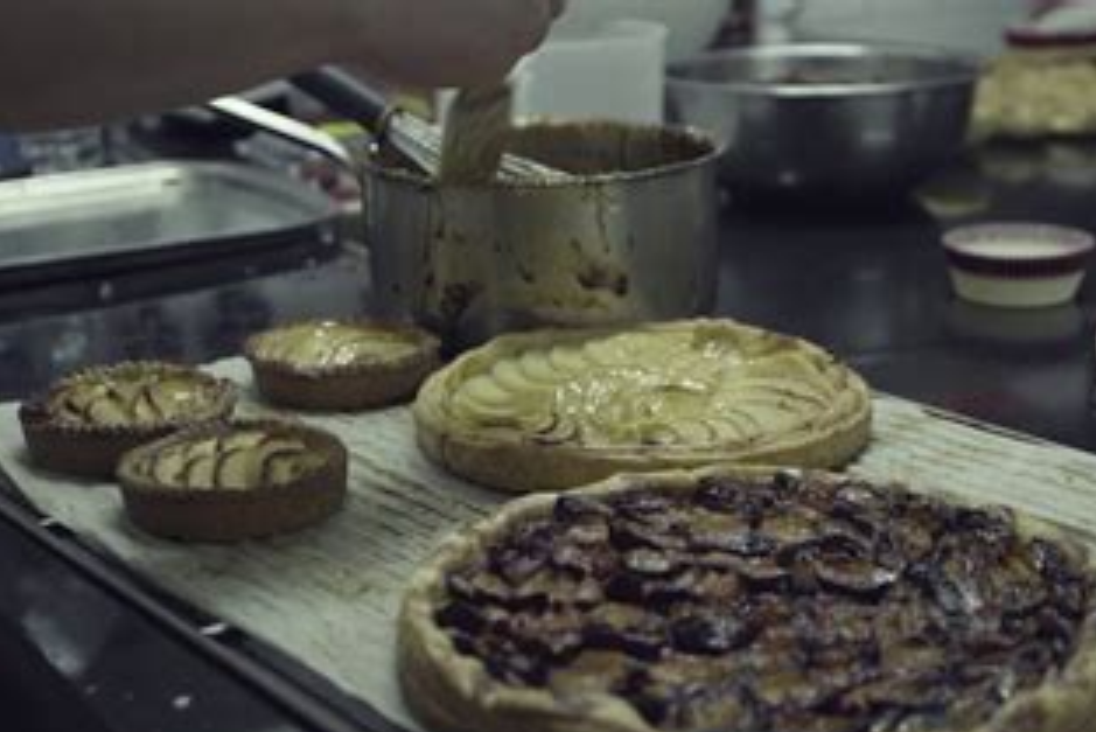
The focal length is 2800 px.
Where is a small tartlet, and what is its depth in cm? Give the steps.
Location: (236, 481)
Endpoints: (120, 492), (344, 471)
Apparent span = √((344 − 120)² + (492 − 471)²) = 225 px
Real span ≈ 10.2 cm
Distance = focal length × real span ÷ apparent span = 2800 × 10.2 ÷ 225 = 126.9 cm
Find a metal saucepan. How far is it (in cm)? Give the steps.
Location: (540, 229)
Endpoints: (211, 106), (716, 236)
Apparent span = √((716 − 211)² + (236 − 106)²) = 521 px
Real span ≈ 26.7 cm
Distance = focal length × real span ÷ apparent span = 2800 × 26.7 ÷ 521 = 143.5 cm
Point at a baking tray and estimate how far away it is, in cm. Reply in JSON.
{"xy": [117, 225], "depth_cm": 180.3}
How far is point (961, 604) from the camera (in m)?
1.135
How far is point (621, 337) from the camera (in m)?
1.431
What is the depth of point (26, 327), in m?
1.619
